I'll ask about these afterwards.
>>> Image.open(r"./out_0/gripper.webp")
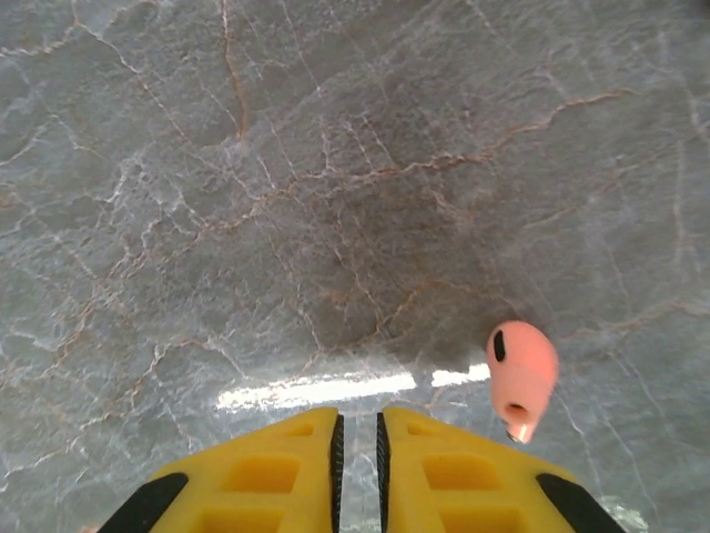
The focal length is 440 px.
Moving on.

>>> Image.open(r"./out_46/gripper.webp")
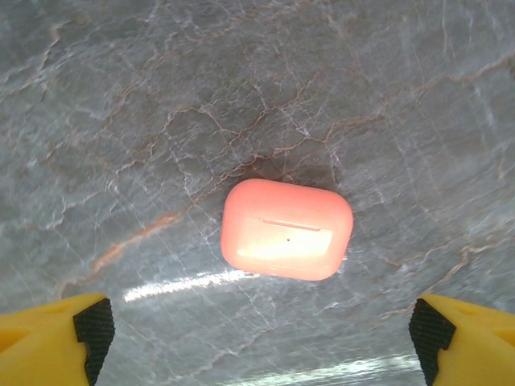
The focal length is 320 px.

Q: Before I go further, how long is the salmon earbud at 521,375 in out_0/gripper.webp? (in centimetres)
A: I'd guess 3 centimetres.
